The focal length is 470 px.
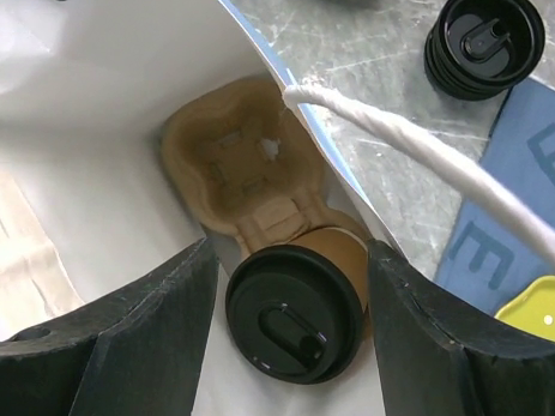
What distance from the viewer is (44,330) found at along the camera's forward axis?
0.083m

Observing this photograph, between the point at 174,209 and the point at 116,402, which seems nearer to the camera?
the point at 116,402

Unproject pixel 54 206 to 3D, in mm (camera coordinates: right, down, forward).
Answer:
(-99, -1, 215)

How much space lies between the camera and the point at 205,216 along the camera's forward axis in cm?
34.4

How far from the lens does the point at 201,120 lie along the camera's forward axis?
1.054 feet

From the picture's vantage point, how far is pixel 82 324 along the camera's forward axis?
84mm

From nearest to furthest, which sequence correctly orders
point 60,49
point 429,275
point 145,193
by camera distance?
point 60,49, point 145,193, point 429,275

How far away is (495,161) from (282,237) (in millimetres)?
226

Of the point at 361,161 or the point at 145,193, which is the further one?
the point at 361,161

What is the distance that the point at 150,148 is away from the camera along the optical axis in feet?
1.050

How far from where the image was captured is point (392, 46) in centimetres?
44.8

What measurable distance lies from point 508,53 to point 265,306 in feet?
0.988

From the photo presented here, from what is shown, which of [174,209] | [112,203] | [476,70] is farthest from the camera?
[476,70]

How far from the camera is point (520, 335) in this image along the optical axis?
74 millimetres

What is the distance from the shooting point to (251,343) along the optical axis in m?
0.285

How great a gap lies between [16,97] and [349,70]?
320mm

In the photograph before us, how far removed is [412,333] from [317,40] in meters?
0.410

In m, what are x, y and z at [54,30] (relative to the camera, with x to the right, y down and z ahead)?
(-0.078, -0.062, 0.167)

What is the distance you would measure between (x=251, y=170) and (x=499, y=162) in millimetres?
236

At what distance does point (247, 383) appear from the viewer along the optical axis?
0.957 ft

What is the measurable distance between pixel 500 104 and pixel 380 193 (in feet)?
0.492

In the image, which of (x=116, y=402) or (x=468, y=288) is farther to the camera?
(x=468, y=288)

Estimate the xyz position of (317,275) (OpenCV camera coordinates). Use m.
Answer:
(0.023, 0.038, 0.267)
